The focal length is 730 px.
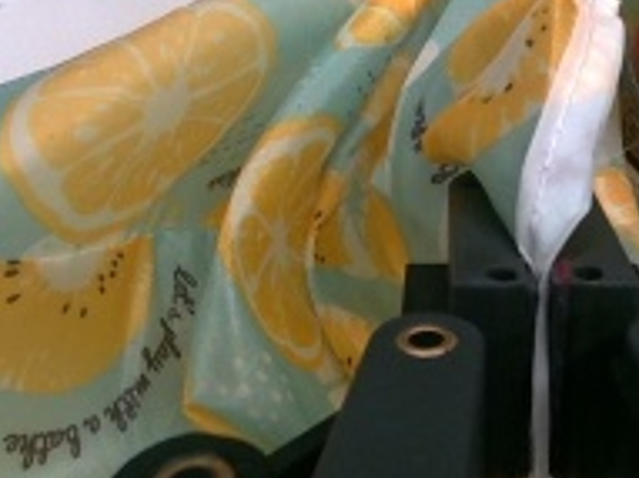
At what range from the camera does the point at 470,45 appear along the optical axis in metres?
0.110

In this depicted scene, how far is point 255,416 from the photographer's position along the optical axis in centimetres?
13.8

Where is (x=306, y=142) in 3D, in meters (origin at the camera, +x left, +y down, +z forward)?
(0.002, -0.017, 0.125)

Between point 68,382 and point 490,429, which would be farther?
point 68,382

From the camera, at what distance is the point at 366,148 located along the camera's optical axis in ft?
0.433

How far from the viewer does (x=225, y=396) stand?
0.448 ft

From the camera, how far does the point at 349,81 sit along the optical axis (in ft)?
0.406

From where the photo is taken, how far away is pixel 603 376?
2.96 inches

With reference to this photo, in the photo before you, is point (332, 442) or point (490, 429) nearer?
point (332, 442)

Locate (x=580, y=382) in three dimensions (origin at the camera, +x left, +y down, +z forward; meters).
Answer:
(-0.028, 0.016, 0.076)

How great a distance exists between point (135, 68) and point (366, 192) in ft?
0.144

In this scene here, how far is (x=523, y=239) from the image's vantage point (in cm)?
8.3

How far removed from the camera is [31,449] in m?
0.138

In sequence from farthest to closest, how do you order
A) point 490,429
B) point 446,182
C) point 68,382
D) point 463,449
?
point 68,382, point 446,182, point 490,429, point 463,449

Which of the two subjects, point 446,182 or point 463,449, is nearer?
point 463,449

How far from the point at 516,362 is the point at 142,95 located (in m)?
0.075

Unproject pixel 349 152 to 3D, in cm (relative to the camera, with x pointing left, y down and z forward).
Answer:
(-0.6, -1.6, 13.2)

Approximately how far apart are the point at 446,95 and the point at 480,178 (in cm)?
2.0

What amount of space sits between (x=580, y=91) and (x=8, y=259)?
0.088 m

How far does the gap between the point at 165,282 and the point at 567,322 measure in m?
0.089

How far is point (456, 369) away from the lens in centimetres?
6.7

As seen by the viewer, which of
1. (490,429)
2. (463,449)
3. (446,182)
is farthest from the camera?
(446,182)
